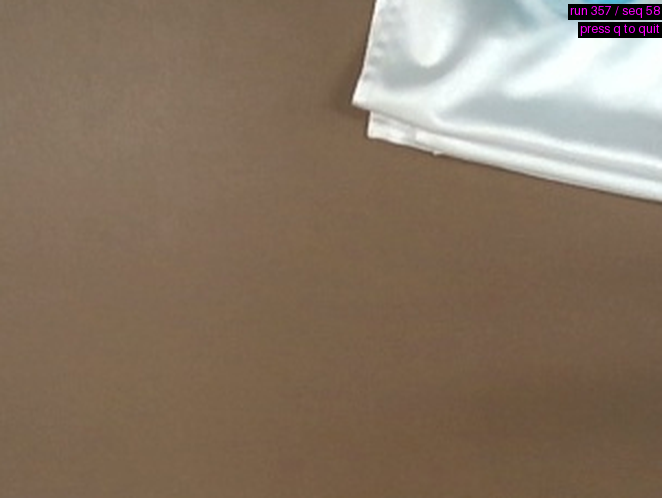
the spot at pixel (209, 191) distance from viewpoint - 59 cm
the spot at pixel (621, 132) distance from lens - 57 cm
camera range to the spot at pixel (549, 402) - 59 cm
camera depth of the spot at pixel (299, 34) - 58 cm
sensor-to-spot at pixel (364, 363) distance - 60 cm
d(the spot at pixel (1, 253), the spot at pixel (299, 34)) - 25 cm
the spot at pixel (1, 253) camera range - 60 cm
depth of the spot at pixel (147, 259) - 59 cm
